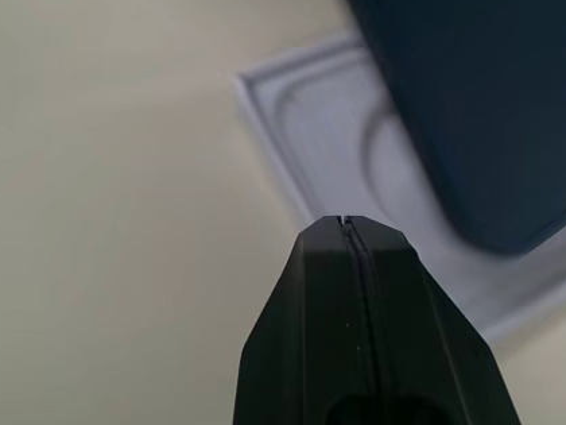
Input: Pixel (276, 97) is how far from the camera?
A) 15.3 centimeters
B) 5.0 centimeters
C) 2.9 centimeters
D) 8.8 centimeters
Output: A
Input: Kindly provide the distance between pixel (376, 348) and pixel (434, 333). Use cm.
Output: 0.8 centimeters
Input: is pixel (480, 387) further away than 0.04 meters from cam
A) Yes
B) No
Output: A
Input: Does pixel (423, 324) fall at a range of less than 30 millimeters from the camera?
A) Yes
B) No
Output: B
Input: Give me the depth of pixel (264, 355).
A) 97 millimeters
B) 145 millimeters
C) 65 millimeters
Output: C
